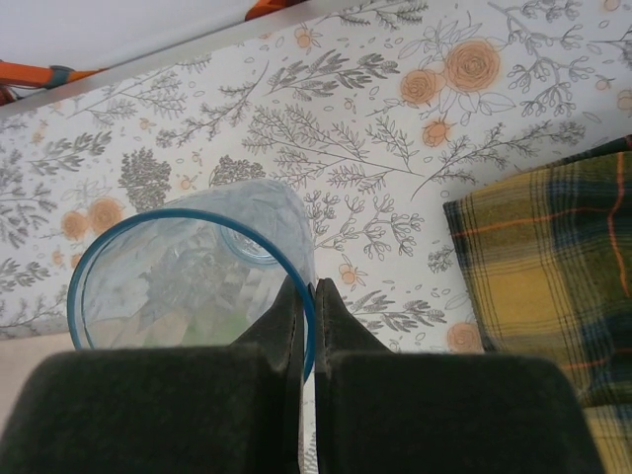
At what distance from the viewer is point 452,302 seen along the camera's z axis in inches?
12.06

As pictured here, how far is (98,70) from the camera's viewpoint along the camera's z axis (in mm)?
392

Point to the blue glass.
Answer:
(188, 276)

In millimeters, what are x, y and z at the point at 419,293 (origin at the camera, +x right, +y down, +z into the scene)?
(81, 47, 312)

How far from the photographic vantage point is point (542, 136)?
0.284 meters

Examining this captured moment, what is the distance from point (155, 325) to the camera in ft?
0.514

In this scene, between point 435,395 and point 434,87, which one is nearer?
point 435,395

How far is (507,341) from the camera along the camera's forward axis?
269 mm

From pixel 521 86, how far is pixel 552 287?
0.148 meters

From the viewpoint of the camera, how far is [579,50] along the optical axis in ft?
0.902

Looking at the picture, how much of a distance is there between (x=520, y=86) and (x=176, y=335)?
287 mm

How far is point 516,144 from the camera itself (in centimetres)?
28.8

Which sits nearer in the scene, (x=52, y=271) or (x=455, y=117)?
(x=455, y=117)

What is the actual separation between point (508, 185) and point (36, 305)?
472 millimetres

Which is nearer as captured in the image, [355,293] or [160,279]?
[160,279]

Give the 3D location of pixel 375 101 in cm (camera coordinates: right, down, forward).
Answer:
(4.7, -10.8, 31.3)

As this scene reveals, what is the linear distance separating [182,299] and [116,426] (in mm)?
147

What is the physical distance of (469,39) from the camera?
11.53 inches
